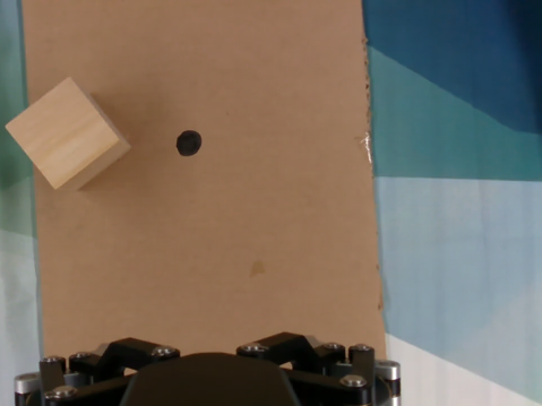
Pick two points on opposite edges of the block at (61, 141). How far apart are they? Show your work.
True span ≈ 6.2 cm
Edge pixels: (34, 163), (102, 110)
Span in pixels = √((102 − 34)² + (163 − 110)²) = 86 px
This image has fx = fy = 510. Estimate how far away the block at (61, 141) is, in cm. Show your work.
Distance = focal length × true span ÷ span in pixels = 510 × 6.2 ÷ 86 = 36.8 cm
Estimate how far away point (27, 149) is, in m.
0.371
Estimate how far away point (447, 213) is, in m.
0.439
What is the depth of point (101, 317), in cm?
42.8
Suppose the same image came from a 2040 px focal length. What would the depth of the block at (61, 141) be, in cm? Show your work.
Distance = focal length × true span ÷ span in pixels = 2040 × 6.2 ÷ 86 = 147.1 cm
